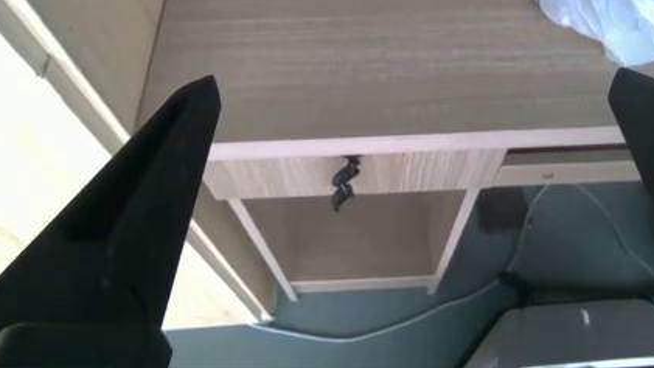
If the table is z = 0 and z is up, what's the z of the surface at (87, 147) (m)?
0.02 metres
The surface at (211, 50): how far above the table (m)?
0.00 metres
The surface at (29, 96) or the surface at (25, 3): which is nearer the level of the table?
the surface at (29, 96)
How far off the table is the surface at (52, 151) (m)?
0.02 metres
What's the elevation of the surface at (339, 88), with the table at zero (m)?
0.00 metres
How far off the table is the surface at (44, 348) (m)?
0.28 metres
